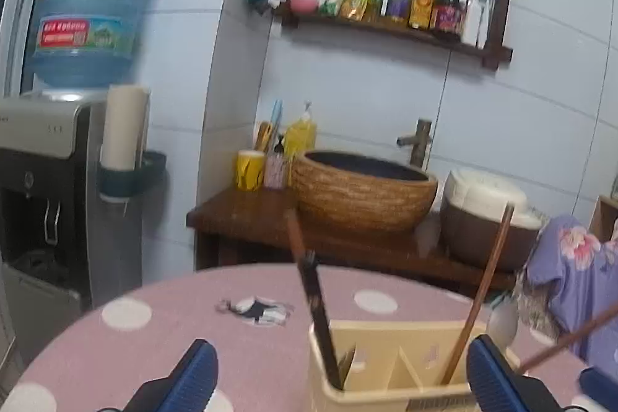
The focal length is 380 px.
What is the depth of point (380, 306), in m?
0.59
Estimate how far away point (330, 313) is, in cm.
55.4
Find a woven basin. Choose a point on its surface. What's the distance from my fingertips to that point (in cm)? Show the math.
Where the fingertips would meet: pixel (341, 338), depth ~ 13.1 cm
Woven basin: pixel (353, 191), depth ~ 82.6 cm
Ahead = object depth - fingertip depth = 82.6 - 13.1 = 69.5 cm
Right of the fingertips ~ 2.4 cm
Down from the fingertips ~ -13.9 cm
Distance = sqrt(ahead**2 + right**2 + down**2) = sqrt(69.5**2 + 2.4**2 + (-13.9)**2) = 70.9 cm
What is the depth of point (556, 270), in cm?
77.5
